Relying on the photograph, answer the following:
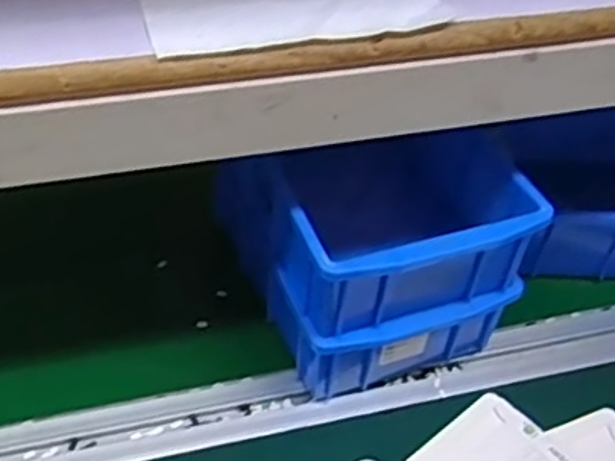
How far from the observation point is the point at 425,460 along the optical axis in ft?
1.587

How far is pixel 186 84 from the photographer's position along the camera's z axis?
0.366m

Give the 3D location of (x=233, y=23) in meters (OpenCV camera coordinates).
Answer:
(-0.032, -0.086, 0.382)

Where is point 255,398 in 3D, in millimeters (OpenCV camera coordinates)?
(-31, 101, 519)

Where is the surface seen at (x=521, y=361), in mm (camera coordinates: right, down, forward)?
(136, 85, 556)

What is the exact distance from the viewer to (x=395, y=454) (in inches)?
19.13

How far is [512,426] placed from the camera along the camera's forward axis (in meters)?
0.502

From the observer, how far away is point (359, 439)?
481 millimetres

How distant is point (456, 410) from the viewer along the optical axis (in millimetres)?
516

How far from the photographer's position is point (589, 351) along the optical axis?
576mm

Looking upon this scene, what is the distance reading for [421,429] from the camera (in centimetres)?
50.3

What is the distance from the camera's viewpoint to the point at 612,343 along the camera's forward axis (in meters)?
0.584
